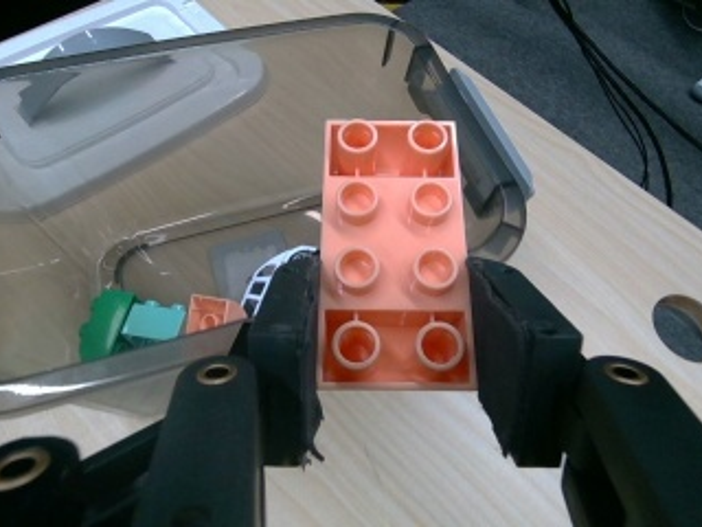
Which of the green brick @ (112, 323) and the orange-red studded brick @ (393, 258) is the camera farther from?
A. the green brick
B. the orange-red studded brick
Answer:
A.
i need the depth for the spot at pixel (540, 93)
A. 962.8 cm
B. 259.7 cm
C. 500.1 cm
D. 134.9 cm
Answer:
D.
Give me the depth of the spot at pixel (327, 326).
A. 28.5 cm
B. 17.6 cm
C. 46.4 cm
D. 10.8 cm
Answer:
D.
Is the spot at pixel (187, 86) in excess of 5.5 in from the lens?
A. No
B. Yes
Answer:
B.
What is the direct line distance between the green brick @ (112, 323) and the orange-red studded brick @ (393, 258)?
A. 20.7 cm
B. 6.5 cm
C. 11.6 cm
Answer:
A.
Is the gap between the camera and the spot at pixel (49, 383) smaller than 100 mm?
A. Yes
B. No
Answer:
B.
